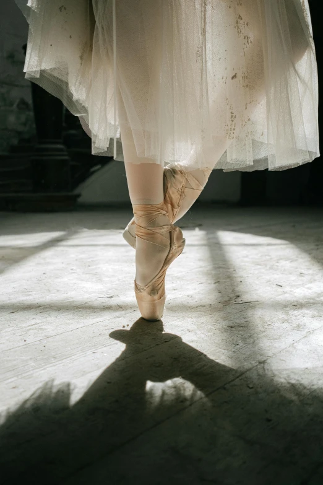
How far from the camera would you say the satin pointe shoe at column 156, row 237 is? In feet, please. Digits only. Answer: 5.9
